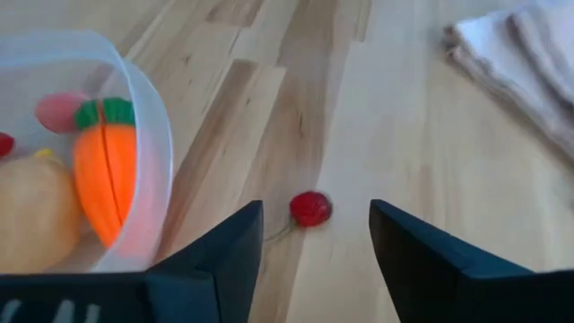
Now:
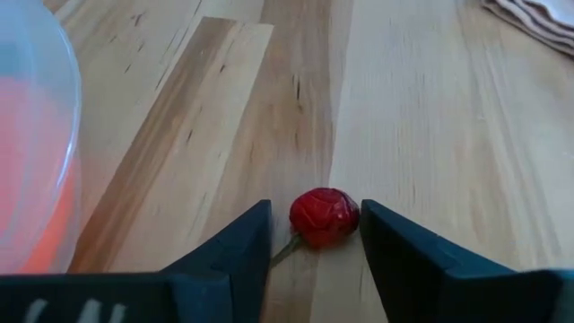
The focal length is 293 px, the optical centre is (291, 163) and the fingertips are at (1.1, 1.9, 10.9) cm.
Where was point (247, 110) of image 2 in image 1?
[265, 135]
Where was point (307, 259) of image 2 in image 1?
[298, 233]
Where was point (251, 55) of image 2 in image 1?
[268, 92]
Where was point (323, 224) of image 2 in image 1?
[310, 212]
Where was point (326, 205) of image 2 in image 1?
[313, 201]
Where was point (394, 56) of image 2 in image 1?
[373, 99]
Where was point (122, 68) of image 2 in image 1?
[178, 98]
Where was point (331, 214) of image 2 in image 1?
[315, 207]
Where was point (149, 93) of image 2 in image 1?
[197, 118]
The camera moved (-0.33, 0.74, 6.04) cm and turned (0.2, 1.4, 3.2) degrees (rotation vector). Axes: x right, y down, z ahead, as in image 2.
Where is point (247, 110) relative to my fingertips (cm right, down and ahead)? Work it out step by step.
Match in image 1: (265, 135)
Lens distortion: small
Corrected for the turn = (265, 135) rotated by (-0.2, -1.4, -3.2) degrees = (256, 138)
Shift in y = 138 - 110 = 28 px
Pixels from centre = 138 - 163 = -25 px
Depth = (focal length * move down - pixels from centre * move ahead) / shift = (293 * 0.74 - (-25) * 6.04) / 28 = (216.82 - (-151)) / 28 = 367.82 / 28 = 13.1 cm
Right of the camera = (x - centre x) * depth / focal length = (247 - 291) * 13.1 / 293 = -2.0 cm
Down from the camera = (y - centre y) * depth / focal length = (110 - 163) * 13.1 / 293 = -2.4 cm
From the fingertips = (right, down, depth) - fingertips = (-2.0, -2.4, 13.1) - (1.1, 1.9, 10.9) = (-3.1, -4.3, 2.2) cm
Between the fingers? no
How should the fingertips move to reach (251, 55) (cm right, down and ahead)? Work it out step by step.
Match in image 1: (268, 92)
Lens distortion: small
Corrected for the turn = (268, 92) rotated by (-0.2, -1.4, -3.2) degrees = (257, 95)
Shift in y = 95 - 55 = 40 px
Pixels from centre = 95 - 163 = -68 px
Depth = (focal length * move down - pixels from centre * move ahead) / shift = (293 * 0.74 - (-68) * 6.04) / 40 = (216.82 - (-410.72)) / 40 = 627.54 / 40 = 15.7 cm
Right of the camera = (x - centre x) * depth / focal length = (251 - 291) * 15.7 / 293 = -2.1 cm
Down from the camera = (y - centre y) * depth / focal length = (55 - 163) * 15.7 / 293 = -5.8 cm
From the fingertips = (right, down, depth) - fingertips = (-2.1, -5.8, 15.7) - (1.1, 1.9, 10.9) = (-3.2, -7.7, 4.8) cm
Between the fingers? no
